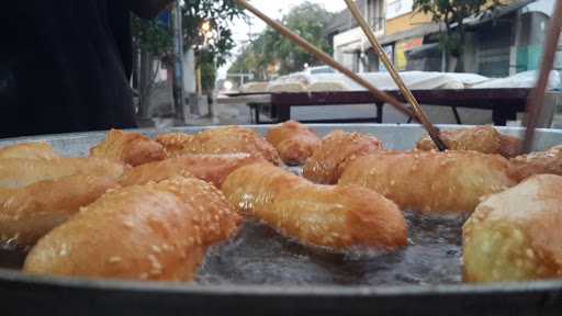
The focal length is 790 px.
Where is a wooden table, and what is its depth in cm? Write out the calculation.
Pixel: (450, 99)
Edge pixels: (222, 101), (525, 101)
Span in pixels = 525 - 222 = 303 px
True span ≈ 150.0 cm
Distance from the camera = focal length × true span / span in pixels = 790 × 150.0 / 303 = 391.1 cm
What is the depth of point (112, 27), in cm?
301.9
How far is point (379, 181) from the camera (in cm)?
224.0
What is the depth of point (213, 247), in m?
2.090
